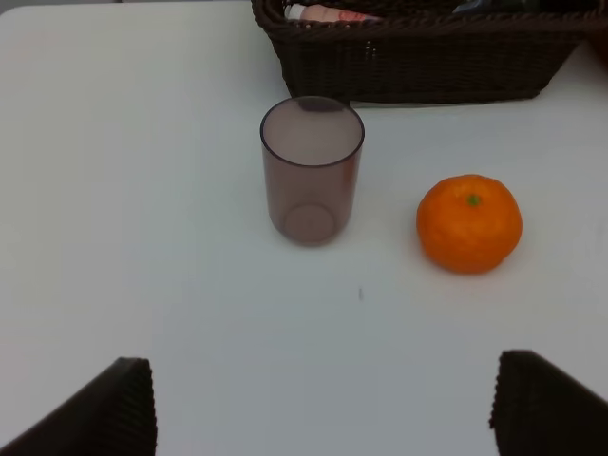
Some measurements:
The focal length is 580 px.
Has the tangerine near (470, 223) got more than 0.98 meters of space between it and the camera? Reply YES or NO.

NO

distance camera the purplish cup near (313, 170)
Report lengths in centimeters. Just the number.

36.9

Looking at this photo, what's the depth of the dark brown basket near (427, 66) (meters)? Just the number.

0.496

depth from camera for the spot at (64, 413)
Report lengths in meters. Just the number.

0.090

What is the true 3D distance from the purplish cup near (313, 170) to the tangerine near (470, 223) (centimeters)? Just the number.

11.9

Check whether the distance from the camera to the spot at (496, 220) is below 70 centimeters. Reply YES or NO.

YES

